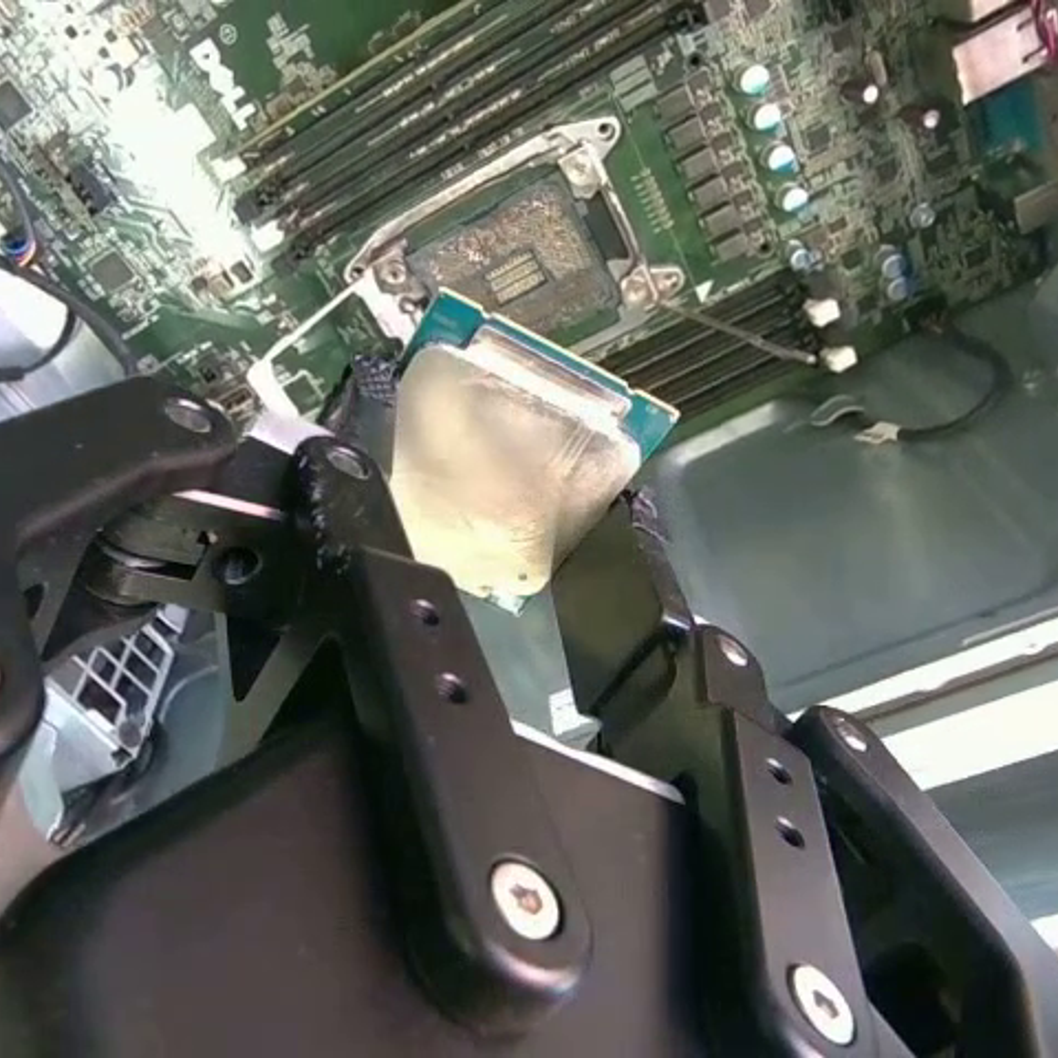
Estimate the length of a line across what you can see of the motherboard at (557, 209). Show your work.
True size: about 32.7 cm
Endpoints: (34, 209), (1052, 209)
Apparent size = 1052 - 34 = 1018 px
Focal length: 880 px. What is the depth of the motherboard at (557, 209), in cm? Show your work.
Depth = focal length * true size / apparent size = 880 * 32.7 / 1018 = 28.3 cm
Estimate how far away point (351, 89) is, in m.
0.27
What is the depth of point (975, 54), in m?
0.24
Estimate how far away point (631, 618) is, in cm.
13.1
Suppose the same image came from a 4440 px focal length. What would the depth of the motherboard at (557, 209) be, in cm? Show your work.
Depth = focal length * true size / apparent size = 4440 * 32.7 / 1018 = 142.6 cm
